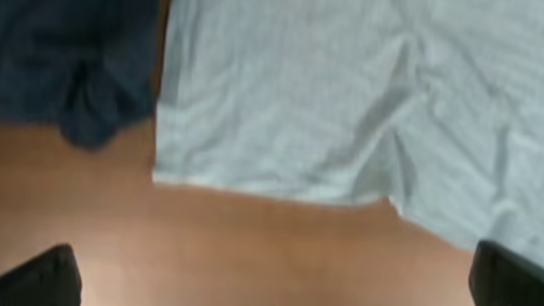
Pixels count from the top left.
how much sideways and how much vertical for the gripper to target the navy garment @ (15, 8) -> Approximately 8.1in left and 0.5in up.
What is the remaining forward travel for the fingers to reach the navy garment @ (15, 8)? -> Roughly 9.8in.
